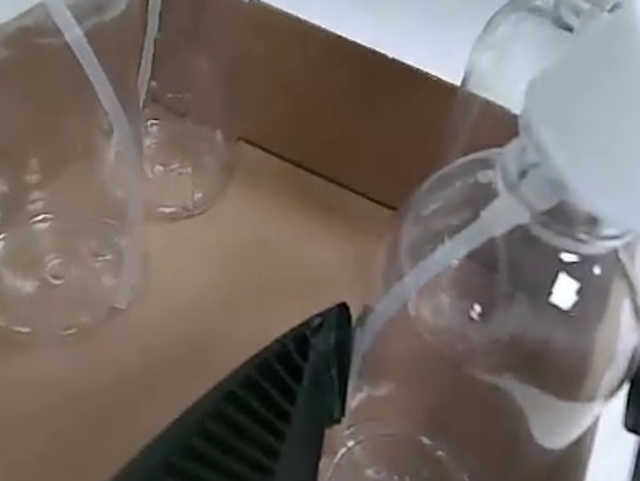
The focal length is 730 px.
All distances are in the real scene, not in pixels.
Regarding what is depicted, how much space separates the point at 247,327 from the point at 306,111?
0.237 ft

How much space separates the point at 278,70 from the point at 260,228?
0.05 metres

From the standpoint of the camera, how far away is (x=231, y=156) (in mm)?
249

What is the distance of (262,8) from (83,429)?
0.12 m

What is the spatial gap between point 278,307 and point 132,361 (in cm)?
4.2

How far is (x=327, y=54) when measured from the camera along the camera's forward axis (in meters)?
0.22

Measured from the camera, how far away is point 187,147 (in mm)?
234

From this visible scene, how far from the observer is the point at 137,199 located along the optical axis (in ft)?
0.74

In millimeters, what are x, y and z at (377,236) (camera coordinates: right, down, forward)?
(19, -1, 239)

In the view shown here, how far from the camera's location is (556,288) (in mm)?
107

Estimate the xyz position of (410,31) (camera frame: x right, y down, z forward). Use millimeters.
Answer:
(38, -89, 310)

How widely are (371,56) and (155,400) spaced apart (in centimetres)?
11.1

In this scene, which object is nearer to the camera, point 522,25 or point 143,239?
point 522,25

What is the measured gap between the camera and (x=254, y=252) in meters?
0.23

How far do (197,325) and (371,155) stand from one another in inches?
2.96

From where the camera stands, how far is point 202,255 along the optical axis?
0.752 feet

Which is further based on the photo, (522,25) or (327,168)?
(327,168)

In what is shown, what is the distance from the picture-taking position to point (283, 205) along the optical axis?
245 mm

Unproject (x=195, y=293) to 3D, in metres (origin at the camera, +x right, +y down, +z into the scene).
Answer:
(-0.036, 0.015, 0.219)

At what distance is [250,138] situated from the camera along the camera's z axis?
259 mm
